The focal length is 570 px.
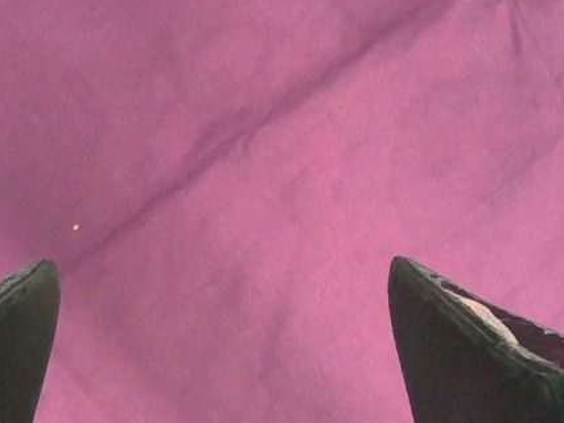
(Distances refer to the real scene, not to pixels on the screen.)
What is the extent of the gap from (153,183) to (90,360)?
93 mm

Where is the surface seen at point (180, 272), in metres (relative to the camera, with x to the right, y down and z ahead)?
(-0.052, 0.031, 0.286)

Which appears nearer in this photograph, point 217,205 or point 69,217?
point 69,217

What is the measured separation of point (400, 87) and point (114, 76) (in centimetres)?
15.0

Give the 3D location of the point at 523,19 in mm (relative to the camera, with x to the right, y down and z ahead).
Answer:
(133, -107, 328)

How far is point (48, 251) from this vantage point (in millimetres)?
265

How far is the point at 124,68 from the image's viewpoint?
26.6 centimetres

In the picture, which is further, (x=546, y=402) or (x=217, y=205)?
(x=217, y=205)

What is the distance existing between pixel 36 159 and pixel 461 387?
0.721 feet

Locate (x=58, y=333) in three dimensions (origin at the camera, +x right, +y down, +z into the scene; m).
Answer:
(-0.109, 0.060, 0.271)

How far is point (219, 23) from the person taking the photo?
278 millimetres

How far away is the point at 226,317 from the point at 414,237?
0.11 meters

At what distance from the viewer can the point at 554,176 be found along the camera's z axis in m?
0.35

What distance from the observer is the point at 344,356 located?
0.32 metres

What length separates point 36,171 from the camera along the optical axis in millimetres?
259

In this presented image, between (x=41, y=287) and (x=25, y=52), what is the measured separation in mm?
165

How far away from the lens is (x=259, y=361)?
304 millimetres

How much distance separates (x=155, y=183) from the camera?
0.28 meters

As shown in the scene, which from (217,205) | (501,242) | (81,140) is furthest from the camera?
(501,242)

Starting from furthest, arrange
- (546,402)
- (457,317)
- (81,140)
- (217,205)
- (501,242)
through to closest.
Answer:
(501,242) → (217,205) → (81,140) → (457,317) → (546,402)

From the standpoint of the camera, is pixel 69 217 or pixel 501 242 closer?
pixel 69 217

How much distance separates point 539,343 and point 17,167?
9.24 inches

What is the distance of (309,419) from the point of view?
31.7 centimetres
